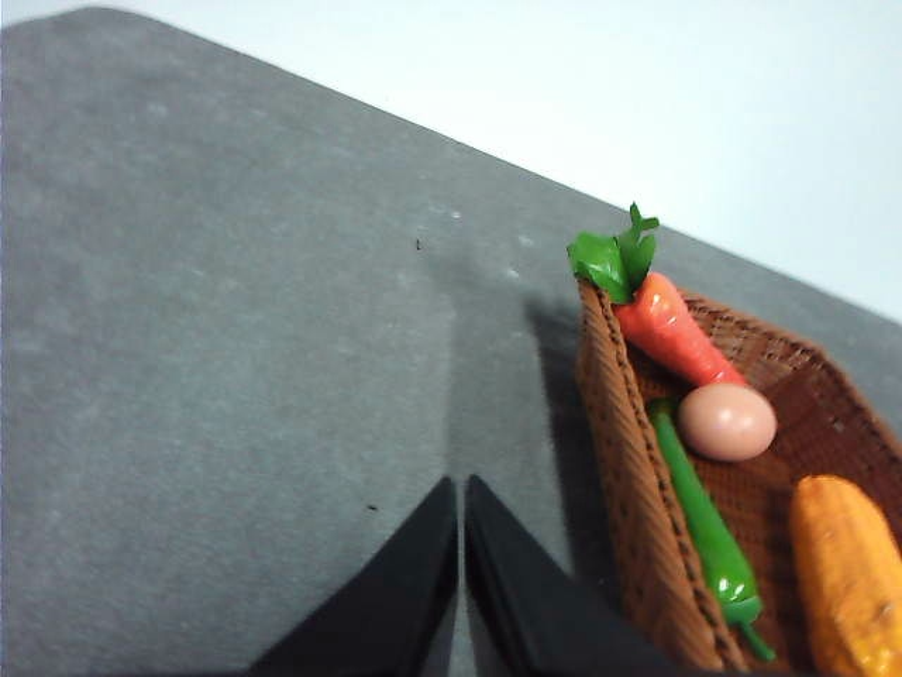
left/right shift for the green chilli ... 4.2 inches to the right
left/right shift for the brown wicker basket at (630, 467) ... 2.7 inches to the right
left/right shift for the pinkish egg-like ball ... 5.8 inches to the right
left/right shift for the corn ... 6.6 inches to the right
required vertical end effector shift to the corn, wrist frame ... 4.7 inches down
